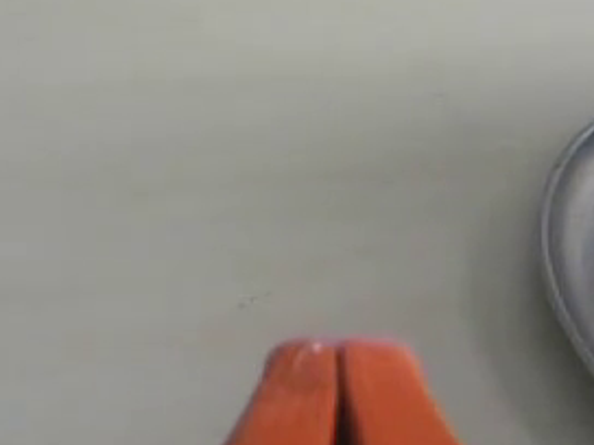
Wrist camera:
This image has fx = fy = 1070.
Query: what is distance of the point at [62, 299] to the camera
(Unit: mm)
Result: about 385 millimetres
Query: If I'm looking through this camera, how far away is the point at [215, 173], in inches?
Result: about 17 inches
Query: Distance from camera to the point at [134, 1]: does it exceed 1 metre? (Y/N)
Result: N
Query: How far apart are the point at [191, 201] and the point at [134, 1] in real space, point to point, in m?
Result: about 0.18 metres
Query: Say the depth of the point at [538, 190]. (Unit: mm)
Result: about 421 millimetres
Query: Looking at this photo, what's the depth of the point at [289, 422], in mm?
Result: about 97 millimetres
